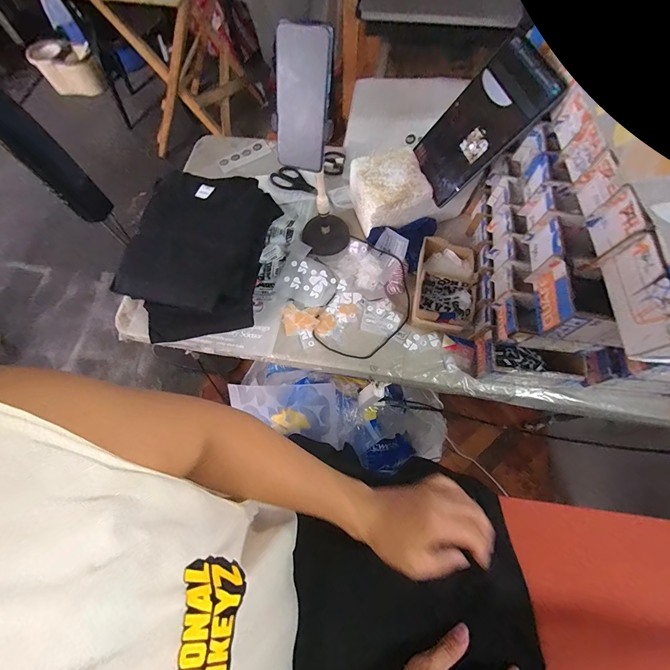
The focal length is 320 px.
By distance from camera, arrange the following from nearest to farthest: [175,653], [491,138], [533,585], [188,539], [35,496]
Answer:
[35,496] < [175,653] < [188,539] < [533,585] < [491,138]

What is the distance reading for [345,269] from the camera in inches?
28.34

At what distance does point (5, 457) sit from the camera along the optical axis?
0.127m

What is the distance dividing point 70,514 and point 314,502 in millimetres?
251

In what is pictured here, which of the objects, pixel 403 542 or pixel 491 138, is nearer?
pixel 403 542

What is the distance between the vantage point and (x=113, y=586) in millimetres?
144

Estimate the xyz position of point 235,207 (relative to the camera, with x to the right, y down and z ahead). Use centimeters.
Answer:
(-19.2, -24.6, 62.1)

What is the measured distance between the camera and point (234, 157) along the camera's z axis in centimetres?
87.3

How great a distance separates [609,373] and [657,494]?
18.12 inches

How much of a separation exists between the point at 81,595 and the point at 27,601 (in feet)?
0.059

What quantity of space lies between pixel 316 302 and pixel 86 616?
59.5cm

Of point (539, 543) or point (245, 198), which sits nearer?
point (539, 543)

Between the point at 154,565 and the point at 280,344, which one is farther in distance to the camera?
the point at 280,344

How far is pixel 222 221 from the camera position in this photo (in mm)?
613

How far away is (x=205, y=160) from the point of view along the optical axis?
86.3 cm

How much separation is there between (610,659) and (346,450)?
0.399 m

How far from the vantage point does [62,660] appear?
0.393 feet

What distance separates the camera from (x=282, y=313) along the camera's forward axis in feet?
2.218

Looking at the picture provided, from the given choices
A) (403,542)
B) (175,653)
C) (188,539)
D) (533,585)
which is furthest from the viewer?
(533,585)

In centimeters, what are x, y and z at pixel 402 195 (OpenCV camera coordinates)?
(13.8, -28.7, 66.0)

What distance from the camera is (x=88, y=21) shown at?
5.553 ft

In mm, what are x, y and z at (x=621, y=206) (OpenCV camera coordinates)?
(351, -157, 393)

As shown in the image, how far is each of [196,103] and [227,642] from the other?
95.09 inches
